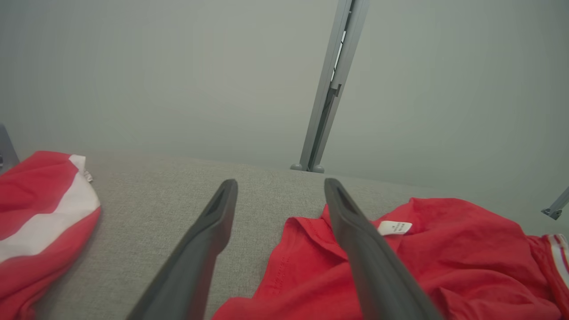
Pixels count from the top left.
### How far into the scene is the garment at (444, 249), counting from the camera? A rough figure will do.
Maybe 0.23 m.

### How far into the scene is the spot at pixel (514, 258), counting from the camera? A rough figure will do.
Maybe 0.23 m.

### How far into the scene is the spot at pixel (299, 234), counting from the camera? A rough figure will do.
Maybe 0.23 m.

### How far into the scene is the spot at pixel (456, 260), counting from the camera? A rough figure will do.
Maybe 0.23 m.

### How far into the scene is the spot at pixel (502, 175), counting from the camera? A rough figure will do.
Maybe 0.75 m.

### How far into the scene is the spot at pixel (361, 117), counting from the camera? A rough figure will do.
Maybe 0.64 m.

